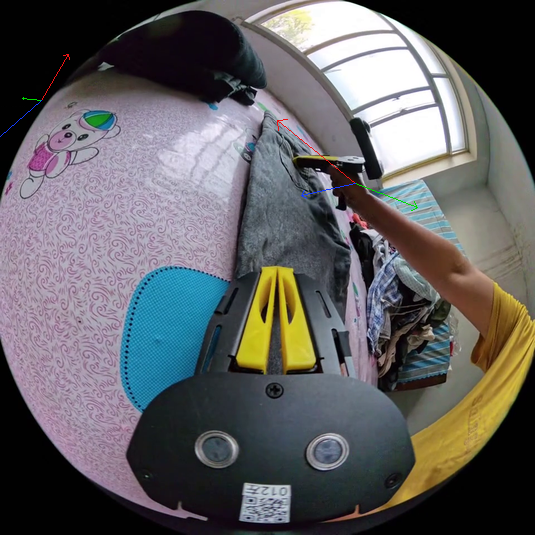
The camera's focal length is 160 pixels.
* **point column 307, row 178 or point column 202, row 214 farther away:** point column 307, row 178
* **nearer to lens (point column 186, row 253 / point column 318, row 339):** point column 318, row 339
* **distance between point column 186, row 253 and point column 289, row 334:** 0.098 m
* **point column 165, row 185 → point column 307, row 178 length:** 0.336 m
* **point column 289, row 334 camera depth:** 0.073 m
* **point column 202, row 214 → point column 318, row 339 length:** 0.140 m
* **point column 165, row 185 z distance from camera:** 0.109 m
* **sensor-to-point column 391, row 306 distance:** 0.570 m
